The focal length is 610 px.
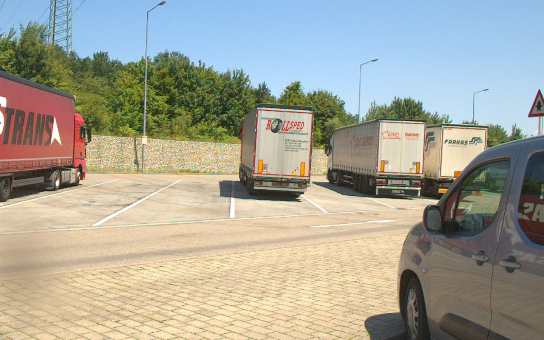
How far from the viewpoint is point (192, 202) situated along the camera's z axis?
23413 mm

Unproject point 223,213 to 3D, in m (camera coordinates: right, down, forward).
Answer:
(-1.59, 1.37, 20.00)

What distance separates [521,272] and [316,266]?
539 centimetres

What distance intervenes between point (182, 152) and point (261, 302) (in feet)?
150

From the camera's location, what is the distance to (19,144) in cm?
2062

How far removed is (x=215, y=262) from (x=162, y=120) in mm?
45395

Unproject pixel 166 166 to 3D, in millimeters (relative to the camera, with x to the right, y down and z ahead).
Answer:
(-8649, -278, 49905)

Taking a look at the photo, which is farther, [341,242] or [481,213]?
[341,242]

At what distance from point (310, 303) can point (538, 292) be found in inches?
132

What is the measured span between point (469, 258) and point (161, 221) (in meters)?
13.4

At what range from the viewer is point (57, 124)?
25.0 meters

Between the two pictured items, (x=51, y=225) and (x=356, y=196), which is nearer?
(x=51, y=225)

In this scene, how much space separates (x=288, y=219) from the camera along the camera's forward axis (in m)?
18.7

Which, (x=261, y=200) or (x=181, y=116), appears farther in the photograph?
(x=181, y=116)

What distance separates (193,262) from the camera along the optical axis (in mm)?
8722

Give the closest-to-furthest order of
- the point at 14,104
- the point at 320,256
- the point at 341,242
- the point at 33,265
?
the point at 33,265
the point at 320,256
the point at 341,242
the point at 14,104

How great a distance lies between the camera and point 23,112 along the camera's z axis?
20920 mm

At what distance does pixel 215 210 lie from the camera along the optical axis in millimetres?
20885

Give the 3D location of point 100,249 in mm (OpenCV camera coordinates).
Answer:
(-3106, 1366, 10908)

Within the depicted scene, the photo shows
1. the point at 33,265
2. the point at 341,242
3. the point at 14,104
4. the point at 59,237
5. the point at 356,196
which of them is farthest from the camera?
the point at 356,196

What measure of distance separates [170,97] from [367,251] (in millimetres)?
46683

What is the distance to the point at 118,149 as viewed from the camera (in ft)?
153

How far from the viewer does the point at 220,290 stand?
698cm
